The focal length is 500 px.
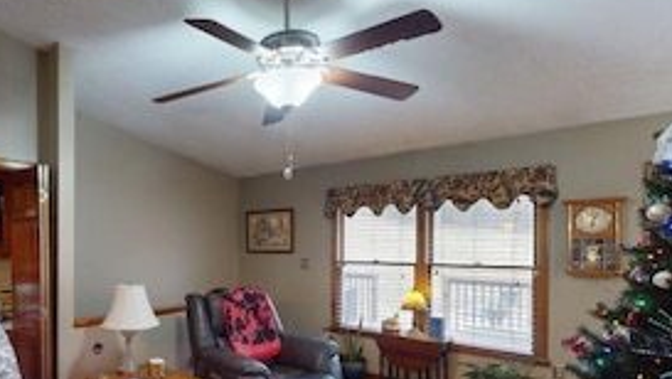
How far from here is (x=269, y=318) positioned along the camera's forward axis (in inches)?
154

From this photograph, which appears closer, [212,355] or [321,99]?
[212,355]

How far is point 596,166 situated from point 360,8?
7.67 ft

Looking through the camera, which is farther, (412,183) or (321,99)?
(412,183)

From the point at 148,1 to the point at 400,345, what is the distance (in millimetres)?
3263

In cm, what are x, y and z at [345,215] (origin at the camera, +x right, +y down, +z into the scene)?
(-2, 29, 508)

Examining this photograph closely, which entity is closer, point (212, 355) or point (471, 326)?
point (212, 355)

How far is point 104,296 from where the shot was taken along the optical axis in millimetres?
4016

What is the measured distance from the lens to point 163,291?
4.58 metres

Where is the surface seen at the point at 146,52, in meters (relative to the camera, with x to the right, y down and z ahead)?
(-1.24, -0.85, 3.08)

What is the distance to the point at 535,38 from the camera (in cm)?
301

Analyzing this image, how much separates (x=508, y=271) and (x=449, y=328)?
2.18ft

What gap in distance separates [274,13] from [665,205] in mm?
1804

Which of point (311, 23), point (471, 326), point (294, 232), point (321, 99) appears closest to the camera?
point (311, 23)

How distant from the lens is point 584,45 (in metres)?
3.10

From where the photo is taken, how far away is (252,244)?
558cm

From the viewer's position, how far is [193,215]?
16.6 feet

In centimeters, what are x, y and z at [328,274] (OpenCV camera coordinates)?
(-17, 88, 512)

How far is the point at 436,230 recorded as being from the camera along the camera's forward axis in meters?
4.73

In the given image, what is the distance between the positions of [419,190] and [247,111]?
1659 millimetres

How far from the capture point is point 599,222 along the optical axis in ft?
13.5

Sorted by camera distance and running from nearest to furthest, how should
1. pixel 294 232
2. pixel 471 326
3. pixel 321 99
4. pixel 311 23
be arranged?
pixel 311 23 → pixel 321 99 → pixel 471 326 → pixel 294 232

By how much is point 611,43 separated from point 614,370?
5.78 feet
